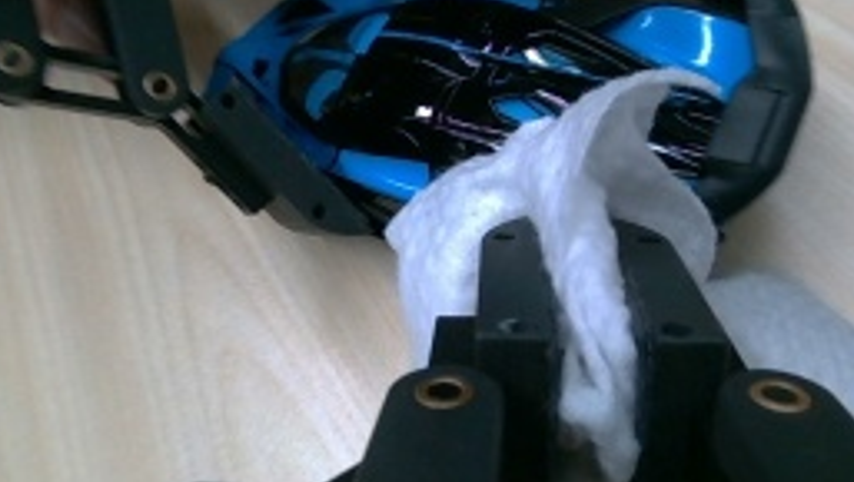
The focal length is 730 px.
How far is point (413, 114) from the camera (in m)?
0.153
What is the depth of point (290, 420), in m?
0.152
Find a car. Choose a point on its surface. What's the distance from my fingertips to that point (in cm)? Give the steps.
Where the fingertips would meet: pixel (554, 264), depth ≈ 11.2 cm
Car: pixel (397, 64), depth ≈ 15.5 cm
Ahead = object depth − fingertip depth = 15.5 − 11.2 = 4.3 cm
Right of the fingertips ≈ -3.0 cm
Down from the fingertips ≈ -4.0 cm
Distance = √(ahead² + right² + down²) = √(4.3² + (-3.0)² + (-4.0)²) = 6.6 cm
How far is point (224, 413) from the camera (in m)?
0.157
